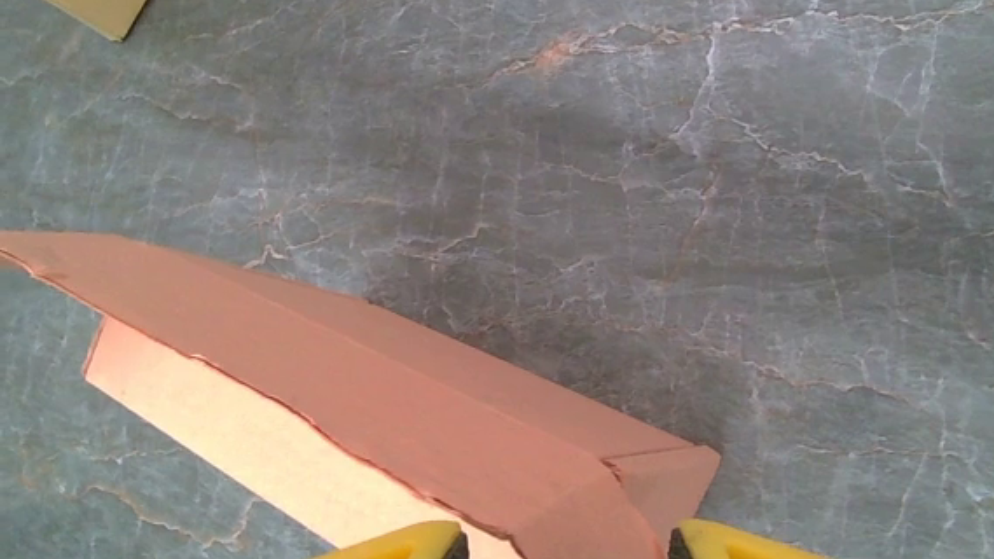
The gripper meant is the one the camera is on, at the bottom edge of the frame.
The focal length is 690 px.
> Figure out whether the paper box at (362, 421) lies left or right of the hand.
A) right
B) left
B
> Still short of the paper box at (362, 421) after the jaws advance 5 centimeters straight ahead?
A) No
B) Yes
A
